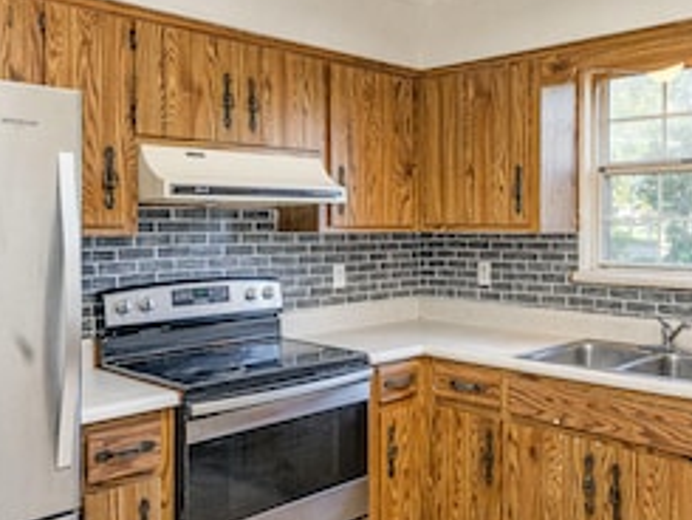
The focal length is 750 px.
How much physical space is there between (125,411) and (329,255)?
1.49 m

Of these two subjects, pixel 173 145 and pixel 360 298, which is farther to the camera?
pixel 360 298

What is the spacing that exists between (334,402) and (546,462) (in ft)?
2.67

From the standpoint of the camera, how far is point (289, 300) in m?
3.51

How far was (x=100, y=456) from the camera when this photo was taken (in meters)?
2.35

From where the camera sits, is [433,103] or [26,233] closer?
[26,233]

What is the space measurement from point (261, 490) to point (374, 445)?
54 cm

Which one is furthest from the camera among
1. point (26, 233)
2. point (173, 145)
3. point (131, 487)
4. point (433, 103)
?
point (433, 103)

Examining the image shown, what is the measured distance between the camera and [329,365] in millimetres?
2805

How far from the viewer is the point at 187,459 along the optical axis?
8.11 feet

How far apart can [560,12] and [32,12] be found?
2.00 metres

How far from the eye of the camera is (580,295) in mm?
3294

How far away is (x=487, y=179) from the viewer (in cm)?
338

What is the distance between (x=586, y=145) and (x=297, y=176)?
129 cm

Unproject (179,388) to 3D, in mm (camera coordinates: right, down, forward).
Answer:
(-483, 392, 2472)

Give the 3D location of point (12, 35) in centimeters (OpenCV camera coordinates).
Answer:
(-100, -71, 253)

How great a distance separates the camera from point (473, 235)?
3.80 meters

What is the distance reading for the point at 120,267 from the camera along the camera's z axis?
3.02 meters

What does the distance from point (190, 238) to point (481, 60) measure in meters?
1.52

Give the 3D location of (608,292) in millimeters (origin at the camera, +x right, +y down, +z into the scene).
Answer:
(1185, 144, 3182)

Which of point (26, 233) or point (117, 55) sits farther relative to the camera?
point (117, 55)

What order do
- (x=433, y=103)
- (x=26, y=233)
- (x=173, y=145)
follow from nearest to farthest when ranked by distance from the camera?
(x=26, y=233) → (x=173, y=145) → (x=433, y=103)

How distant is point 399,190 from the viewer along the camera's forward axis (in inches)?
141
